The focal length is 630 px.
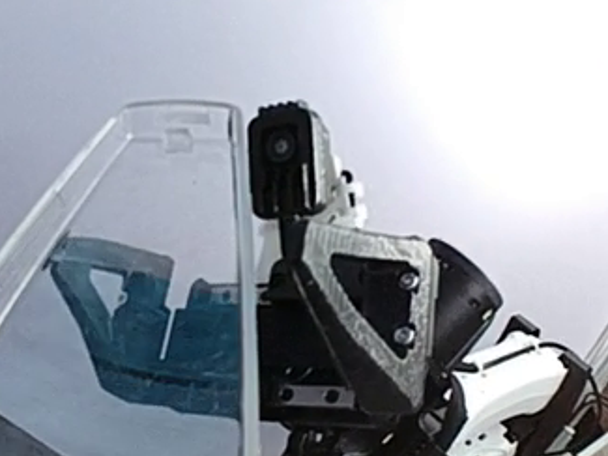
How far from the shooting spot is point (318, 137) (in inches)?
11.11

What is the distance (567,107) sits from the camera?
2.227ft

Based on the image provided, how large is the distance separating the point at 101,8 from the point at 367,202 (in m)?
0.348

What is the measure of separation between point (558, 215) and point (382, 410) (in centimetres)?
56.4

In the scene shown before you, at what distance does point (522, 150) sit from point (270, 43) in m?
0.304

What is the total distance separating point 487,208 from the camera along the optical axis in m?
0.685

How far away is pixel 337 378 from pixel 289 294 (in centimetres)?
4.0

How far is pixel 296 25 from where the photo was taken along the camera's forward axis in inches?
24.80

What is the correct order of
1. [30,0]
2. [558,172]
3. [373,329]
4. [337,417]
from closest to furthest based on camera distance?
[373,329] → [337,417] → [30,0] → [558,172]

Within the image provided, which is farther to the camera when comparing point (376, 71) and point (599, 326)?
point (599, 326)

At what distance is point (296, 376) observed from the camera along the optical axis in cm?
25.7

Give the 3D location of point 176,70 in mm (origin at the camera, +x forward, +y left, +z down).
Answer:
(623, 130, -162)

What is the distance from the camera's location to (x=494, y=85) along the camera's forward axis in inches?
26.17

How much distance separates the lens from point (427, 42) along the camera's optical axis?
64.9cm

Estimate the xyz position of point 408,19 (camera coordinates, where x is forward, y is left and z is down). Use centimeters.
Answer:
(64.3, -11.5, -22.1)

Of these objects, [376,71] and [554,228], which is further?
[554,228]

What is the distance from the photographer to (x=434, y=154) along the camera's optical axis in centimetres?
66.9

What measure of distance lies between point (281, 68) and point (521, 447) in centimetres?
44.0

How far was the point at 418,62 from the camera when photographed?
651mm

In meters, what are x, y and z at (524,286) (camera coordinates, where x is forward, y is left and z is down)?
(0.706, -0.258, 0.070)

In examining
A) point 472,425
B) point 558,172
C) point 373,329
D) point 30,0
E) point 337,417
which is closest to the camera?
point 373,329

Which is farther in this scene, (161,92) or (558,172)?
(558,172)

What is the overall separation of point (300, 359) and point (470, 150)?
0.474 meters
